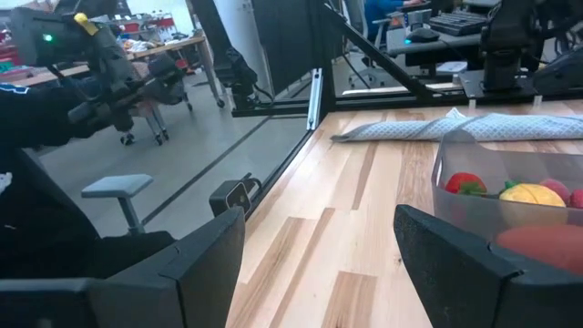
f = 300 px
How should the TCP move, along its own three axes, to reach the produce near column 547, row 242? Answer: Go 7.2 in right, 3.0 in down and 3.6 in forward.
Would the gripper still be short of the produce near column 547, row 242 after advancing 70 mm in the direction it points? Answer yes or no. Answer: yes
